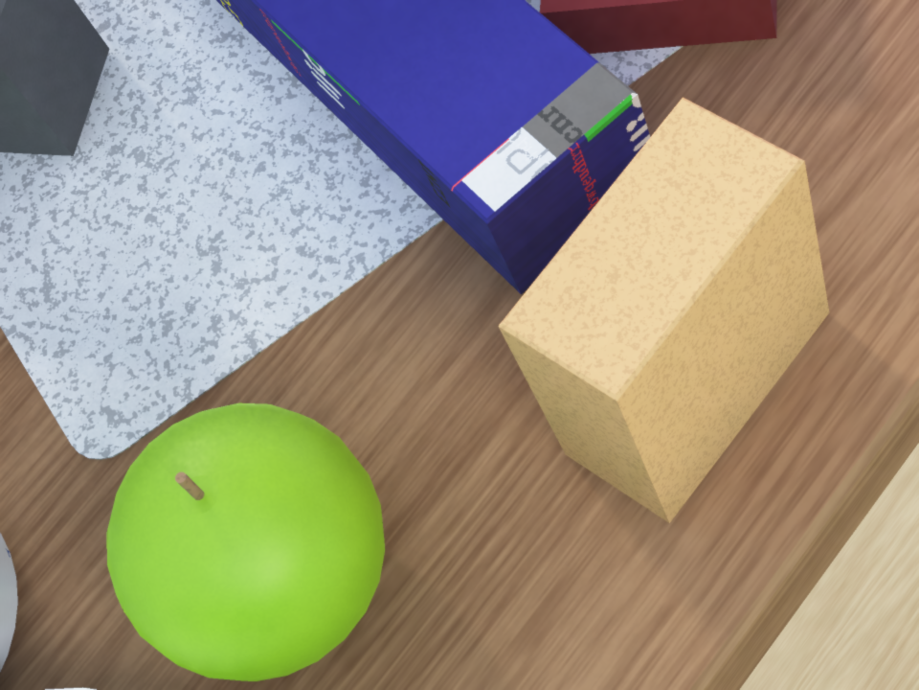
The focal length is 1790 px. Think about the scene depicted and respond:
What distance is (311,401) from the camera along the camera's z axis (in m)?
0.454

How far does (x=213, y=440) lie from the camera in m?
0.391

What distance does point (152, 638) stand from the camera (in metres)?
0.393

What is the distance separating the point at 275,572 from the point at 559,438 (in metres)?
0.078

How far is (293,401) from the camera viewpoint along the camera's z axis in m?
0.456

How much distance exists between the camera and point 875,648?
1.003 meters

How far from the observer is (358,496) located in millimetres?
396

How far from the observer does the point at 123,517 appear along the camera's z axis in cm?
39.2

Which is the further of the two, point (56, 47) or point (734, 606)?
point (56, 47)

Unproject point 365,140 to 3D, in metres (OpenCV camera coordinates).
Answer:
(-0.025, -0.055, 0.479)

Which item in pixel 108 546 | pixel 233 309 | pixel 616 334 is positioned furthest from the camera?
pixel 233 309

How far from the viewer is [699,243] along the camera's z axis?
0.365 m

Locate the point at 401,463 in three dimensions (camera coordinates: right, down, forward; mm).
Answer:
(-14, 29, 440)

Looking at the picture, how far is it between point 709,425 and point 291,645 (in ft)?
0.345

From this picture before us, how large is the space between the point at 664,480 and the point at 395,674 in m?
0.078

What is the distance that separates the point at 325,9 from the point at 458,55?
0.041 metres

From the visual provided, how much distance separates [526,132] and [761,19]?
0.252 feet

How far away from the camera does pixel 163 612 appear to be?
1.262 feet

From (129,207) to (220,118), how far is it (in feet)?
0.117

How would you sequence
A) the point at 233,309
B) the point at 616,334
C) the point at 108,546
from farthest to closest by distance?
1. the point at 233,309
2. the point at 108,546
3. the point at 616,334

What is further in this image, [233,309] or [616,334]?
[233,309]

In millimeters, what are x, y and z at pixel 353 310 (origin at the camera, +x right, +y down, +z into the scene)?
(-27, -9, 463)
